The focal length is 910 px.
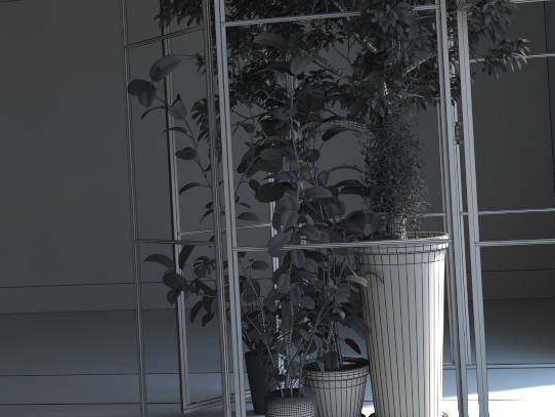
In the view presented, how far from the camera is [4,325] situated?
396 inches

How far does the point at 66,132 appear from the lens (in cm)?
1080

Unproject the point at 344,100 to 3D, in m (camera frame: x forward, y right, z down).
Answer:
(4.60, 0.34, -0.55)

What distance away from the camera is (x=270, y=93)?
5.41m

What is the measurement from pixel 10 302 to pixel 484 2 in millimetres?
8264

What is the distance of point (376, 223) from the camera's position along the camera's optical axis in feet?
16.9

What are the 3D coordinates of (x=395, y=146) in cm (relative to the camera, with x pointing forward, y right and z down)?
(526, 69, -36)

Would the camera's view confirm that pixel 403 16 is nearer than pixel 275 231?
Yes

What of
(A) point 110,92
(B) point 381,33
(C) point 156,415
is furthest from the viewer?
(A) point 110,92

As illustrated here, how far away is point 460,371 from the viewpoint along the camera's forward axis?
14.3 ft

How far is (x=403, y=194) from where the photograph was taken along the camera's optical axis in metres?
5.26

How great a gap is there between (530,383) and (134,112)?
6068 millimetres

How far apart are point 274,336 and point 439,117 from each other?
2.15 meters

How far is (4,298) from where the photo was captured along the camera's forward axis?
1103 cm

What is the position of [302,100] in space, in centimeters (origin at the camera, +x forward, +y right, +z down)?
(530, 15, -63)

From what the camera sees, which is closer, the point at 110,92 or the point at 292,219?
the point at 292,219

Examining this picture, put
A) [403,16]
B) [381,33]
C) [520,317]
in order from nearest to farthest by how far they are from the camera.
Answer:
1. [403,16]
2. [381,33]
3. [520,317]

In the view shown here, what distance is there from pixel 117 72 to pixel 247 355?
5.79 metres

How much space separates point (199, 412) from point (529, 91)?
18.9 feet

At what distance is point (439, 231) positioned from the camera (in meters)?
10.1

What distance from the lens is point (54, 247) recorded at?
35.7 ft

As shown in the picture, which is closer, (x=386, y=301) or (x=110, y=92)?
(x=386, y=301)

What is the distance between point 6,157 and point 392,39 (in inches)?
297
